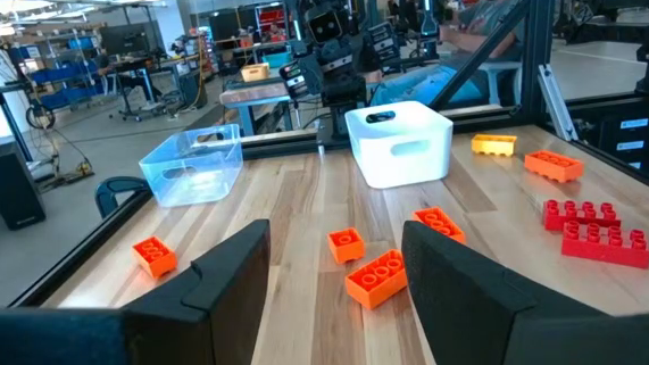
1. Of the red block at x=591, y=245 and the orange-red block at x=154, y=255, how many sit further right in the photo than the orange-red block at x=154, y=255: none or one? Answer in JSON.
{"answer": "one"}
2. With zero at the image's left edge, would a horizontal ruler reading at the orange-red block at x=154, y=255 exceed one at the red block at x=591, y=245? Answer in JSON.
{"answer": "no"}
